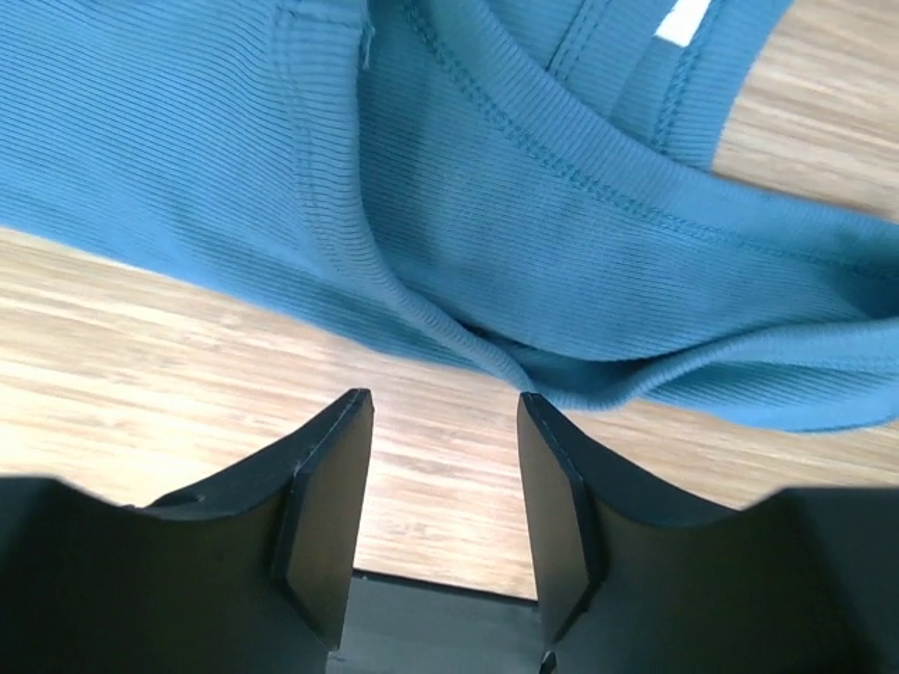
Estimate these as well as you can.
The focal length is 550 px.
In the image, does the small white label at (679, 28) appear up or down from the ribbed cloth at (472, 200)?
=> Up.
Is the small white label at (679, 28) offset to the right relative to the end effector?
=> Yep.
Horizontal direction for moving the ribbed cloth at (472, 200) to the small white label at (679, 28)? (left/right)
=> Right.
